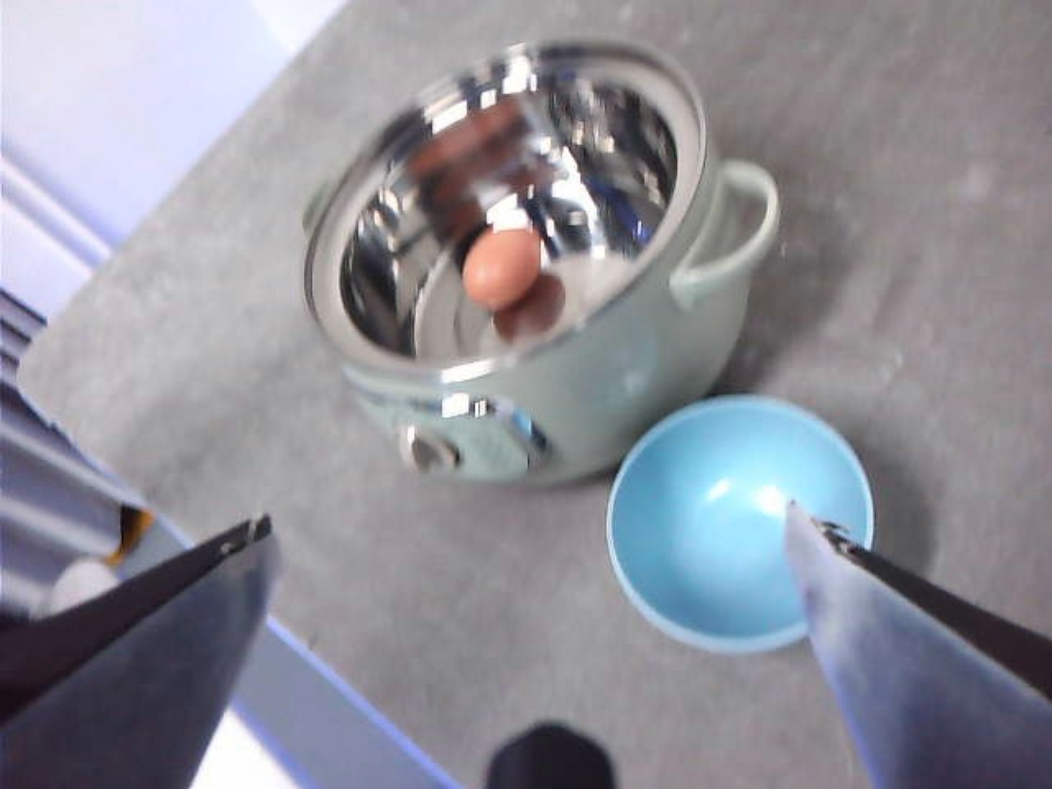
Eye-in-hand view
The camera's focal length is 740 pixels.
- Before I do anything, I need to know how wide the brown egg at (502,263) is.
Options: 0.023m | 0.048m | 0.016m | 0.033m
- 0.048m
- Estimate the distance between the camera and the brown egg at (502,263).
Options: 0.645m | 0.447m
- 0.447m
